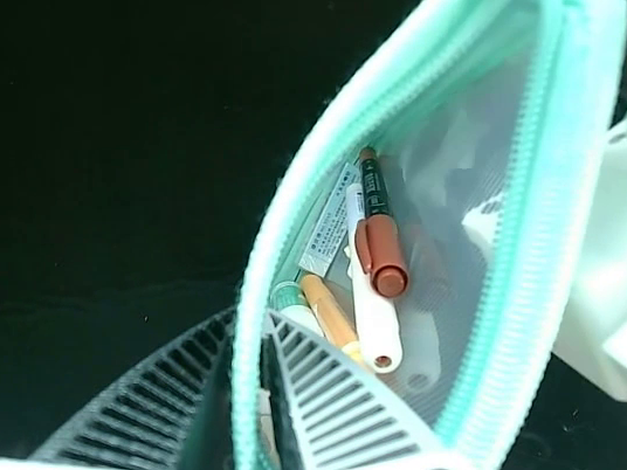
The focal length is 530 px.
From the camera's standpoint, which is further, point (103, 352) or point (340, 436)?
point (103, 352)

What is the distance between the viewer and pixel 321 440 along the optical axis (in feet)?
0.294

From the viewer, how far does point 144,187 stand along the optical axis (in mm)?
305

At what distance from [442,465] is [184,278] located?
241 millimetres

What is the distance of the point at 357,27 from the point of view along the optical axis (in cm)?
29.4

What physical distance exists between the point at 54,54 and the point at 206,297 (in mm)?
172

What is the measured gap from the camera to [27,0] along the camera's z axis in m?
0.318

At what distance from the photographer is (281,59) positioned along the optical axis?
29.8cm

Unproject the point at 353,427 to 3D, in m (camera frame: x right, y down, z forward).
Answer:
(0.007, 0.033, 0.092)

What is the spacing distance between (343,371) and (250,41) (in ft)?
0.789

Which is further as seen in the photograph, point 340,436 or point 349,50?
point 349,50

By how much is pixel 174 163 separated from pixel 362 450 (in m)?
0.246

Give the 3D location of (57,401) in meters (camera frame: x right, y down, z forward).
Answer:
(-0.151, 0.099, 0.308)

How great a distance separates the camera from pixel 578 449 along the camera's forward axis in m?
0.274

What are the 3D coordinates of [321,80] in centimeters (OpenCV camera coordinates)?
(0.4, -8.6, 29.5)

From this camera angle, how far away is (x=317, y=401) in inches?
3.87

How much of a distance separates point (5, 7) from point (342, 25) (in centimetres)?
20.6

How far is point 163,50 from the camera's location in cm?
30.6

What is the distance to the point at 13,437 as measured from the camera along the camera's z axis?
0.311 m
